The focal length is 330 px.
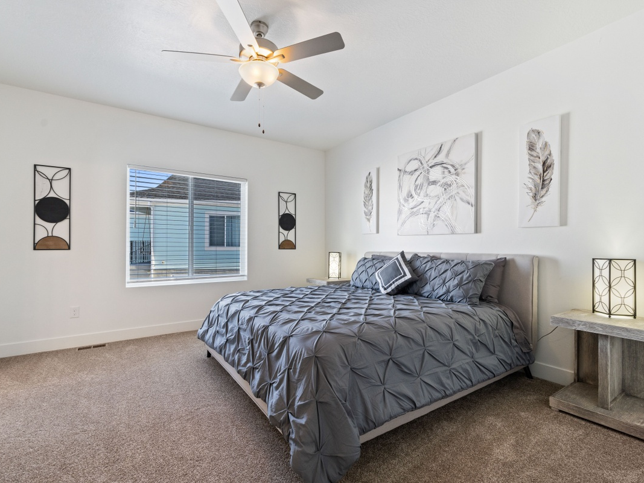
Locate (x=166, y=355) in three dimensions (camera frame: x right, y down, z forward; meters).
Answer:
(-1.53, 1.13, 3.23)

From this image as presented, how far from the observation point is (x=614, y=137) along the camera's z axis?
227cm

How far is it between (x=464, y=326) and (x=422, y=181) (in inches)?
76.6

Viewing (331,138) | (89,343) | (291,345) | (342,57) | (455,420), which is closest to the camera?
(291,345)

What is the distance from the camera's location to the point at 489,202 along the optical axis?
3.04 meters

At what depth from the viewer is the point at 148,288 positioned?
396 cm

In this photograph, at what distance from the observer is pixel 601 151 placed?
7.66ft

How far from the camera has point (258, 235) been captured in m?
4.76

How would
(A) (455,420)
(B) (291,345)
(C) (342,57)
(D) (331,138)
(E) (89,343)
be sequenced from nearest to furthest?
(B) (291,345), (A) (455,420), (C) (342,57), (E) (89,343), (D) (331,138)

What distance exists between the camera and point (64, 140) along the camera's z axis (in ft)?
11.4

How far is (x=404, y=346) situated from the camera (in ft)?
5.87

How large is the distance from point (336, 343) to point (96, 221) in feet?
11.1

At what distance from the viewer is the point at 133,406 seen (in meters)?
2.22

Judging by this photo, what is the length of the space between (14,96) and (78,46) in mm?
1318

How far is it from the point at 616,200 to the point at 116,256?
185 inches

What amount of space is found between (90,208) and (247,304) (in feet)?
7.88

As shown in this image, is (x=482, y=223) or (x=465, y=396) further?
(x=482, y=223)

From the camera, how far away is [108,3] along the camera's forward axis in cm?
214

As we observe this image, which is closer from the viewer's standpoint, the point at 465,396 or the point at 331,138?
the point at 465,396

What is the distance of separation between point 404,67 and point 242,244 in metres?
3.06

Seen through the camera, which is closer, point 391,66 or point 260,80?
point 260,80

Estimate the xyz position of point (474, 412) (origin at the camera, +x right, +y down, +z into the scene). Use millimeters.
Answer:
(1001, 1117, 2120)

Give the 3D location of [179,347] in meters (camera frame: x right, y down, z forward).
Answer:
(-1.52, 1.14, 3.50)
